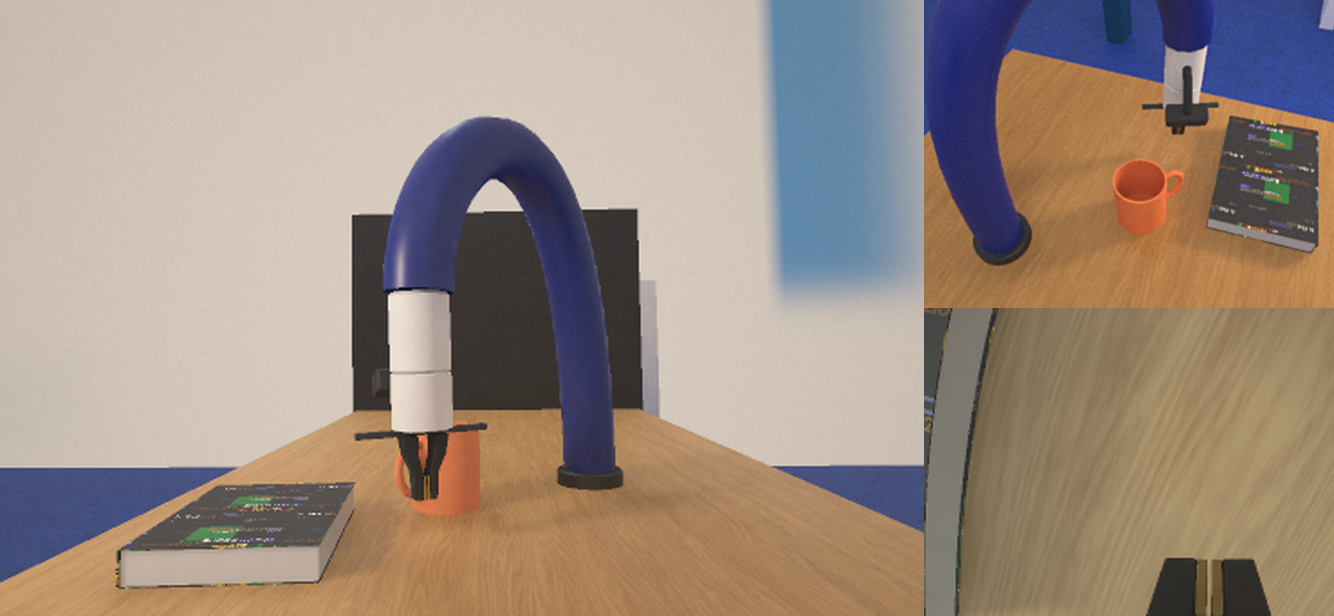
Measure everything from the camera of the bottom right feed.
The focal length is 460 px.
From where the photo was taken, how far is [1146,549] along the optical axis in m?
0.157

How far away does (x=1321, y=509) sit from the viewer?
143 mm

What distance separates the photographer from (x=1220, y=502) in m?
0.148

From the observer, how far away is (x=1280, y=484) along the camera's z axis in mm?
143

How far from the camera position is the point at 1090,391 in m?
0.143

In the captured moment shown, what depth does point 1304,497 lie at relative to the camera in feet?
0.469

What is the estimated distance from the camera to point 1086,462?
151 millimetres

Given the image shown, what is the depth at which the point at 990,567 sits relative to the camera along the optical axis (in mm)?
170
